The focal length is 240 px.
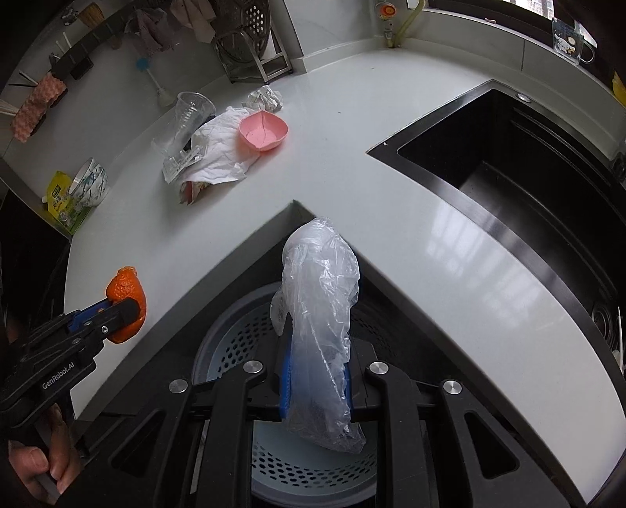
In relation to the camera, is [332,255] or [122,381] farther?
[122,381]

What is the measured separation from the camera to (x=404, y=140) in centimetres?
23.5

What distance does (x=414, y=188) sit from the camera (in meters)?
0.201

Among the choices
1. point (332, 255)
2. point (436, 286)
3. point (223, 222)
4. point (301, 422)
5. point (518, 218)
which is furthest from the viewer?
point (518, 218)

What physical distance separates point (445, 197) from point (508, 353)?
0.144 meters

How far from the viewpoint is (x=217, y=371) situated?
0.895 feet

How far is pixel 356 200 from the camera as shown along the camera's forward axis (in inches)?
8.26

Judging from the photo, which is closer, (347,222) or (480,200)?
(347,222)

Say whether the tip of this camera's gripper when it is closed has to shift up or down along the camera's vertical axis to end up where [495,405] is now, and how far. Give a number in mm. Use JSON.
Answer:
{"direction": "down", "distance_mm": 74}

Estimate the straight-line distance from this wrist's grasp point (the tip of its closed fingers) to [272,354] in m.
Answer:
0.044

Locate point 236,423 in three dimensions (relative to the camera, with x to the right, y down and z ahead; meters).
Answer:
(-0.021, 0.043, 0.053)

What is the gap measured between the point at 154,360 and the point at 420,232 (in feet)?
1.083

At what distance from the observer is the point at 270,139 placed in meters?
0.277

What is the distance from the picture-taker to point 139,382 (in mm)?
243

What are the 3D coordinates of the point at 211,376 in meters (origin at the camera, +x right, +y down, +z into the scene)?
(-0.130, 0.140, 0.261)

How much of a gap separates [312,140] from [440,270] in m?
0.215

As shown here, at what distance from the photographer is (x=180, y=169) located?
211 mm

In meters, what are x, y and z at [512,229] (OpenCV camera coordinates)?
(0.391, -0.073, 0.351)

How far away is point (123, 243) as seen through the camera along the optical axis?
0.291 metres

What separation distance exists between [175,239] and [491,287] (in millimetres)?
322

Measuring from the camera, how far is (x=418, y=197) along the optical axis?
0.643ft

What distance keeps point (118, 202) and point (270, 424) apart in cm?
52.8

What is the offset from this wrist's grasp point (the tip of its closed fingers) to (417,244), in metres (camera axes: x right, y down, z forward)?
(0.080, -0.053, 0.047)

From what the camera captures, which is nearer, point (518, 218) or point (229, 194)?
point (229, 194)

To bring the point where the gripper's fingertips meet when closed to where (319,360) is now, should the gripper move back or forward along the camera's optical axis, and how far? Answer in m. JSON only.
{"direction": "back", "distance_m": 0.045}

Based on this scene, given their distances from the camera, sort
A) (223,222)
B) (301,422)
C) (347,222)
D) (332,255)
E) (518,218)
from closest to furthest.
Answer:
1. (301,422)
2. (332,255)
3. (347,222)
4. (223,222)
5. (518,218)

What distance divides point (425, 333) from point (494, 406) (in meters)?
0.093
